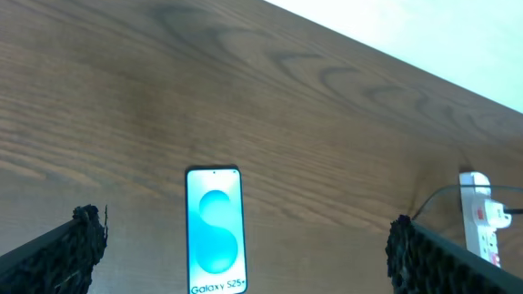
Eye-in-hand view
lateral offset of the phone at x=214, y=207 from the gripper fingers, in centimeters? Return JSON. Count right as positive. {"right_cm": -4.1}
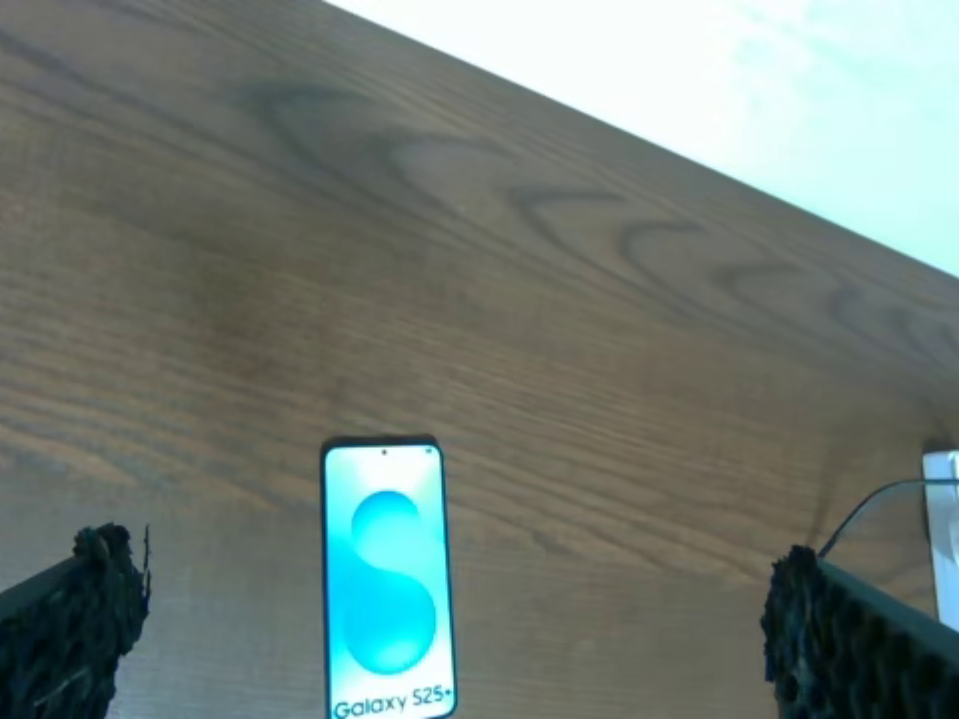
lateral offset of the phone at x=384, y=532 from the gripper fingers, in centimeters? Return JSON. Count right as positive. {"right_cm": -4.1}
